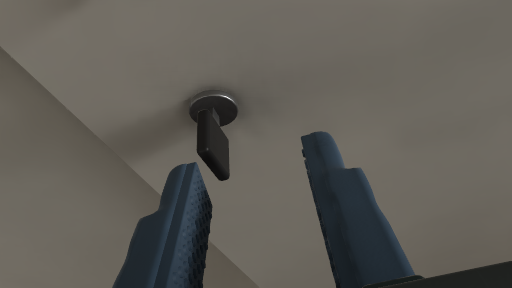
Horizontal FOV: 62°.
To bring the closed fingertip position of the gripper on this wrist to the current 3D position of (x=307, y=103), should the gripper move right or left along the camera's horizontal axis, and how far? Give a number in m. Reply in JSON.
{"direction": "right", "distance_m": 0.026}

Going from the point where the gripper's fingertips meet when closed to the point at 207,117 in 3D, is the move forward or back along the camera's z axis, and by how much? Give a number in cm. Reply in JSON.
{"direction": "forward", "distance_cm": 3.4}

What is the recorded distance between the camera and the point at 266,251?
351mm

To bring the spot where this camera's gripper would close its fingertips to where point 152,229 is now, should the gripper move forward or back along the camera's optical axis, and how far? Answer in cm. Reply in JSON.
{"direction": "back", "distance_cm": 3.7}

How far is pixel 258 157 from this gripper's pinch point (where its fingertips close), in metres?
0.091

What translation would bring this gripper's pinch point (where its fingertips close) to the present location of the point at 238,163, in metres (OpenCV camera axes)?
(-0.010, 0.001, 0.095)

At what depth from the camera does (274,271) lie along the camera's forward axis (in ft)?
1.272

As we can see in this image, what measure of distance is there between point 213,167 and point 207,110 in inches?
1.00

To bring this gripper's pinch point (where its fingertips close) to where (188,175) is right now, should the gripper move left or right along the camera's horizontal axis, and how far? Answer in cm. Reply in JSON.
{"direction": "left", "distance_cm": 2.2}

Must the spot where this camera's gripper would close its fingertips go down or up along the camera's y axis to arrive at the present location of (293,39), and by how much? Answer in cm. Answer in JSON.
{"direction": "up", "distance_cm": 5.4}

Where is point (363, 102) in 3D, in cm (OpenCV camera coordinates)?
(5.3, -2.1, 21.2)

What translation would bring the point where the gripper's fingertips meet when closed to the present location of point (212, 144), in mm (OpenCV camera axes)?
(-18, -10, 29)

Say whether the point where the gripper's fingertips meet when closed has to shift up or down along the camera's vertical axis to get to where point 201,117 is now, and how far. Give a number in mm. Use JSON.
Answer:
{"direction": "up", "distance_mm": 22}

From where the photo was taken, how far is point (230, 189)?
0.269 m

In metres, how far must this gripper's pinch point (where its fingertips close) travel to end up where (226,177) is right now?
0.043

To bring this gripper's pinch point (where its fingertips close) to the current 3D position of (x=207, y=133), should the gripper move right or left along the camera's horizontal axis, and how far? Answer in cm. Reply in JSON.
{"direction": "left", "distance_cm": 2.0}

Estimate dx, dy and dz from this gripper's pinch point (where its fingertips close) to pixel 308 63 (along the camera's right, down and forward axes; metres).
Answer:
(0.024, -0.046, 0.036)

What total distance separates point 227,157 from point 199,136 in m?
0.022

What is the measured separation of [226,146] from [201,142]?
0.079 ft

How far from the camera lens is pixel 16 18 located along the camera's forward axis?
0.161 metres
